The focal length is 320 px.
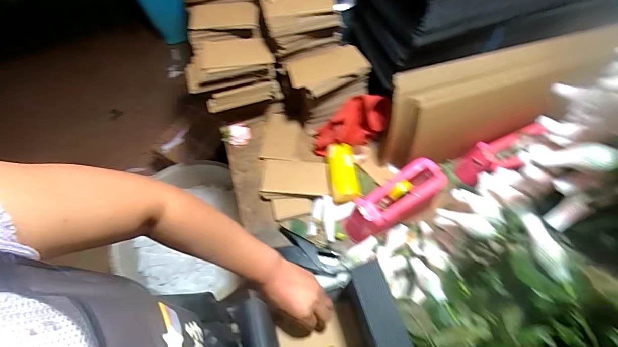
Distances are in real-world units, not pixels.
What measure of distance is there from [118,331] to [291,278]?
312mm

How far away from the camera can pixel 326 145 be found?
29.20 inches

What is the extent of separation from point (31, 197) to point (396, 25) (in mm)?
551

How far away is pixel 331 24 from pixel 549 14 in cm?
39.2

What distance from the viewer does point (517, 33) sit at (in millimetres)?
587

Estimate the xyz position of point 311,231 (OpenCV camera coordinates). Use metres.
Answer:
(0.006, 0.120, 0.670)

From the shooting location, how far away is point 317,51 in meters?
0.703

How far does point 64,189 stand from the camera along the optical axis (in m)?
0.296

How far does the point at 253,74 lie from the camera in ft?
2.334

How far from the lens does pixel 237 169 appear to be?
0.763 metres

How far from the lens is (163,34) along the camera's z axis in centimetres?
222.4

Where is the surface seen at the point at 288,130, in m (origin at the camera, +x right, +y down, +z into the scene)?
(-0.053, -0.109, 0.811)

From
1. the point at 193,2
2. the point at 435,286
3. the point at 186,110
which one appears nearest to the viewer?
the point at 435,286

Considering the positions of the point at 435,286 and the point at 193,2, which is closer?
the point at 435,286

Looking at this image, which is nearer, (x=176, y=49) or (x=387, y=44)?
(x=387, y=44)

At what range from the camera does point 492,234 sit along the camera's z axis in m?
0.483

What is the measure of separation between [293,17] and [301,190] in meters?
0.357

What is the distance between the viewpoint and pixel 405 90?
578 mm

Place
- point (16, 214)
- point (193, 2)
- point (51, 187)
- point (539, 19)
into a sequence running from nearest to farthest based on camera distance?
point (16, 214)
point (51, 187)
point (539, 19)
point (193, 2)

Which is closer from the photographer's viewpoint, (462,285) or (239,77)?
(462,285)

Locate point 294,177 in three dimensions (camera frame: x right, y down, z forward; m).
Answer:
(-0.033, 0.010, 0.741)

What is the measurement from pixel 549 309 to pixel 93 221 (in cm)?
53.3

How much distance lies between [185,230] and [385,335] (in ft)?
0.951
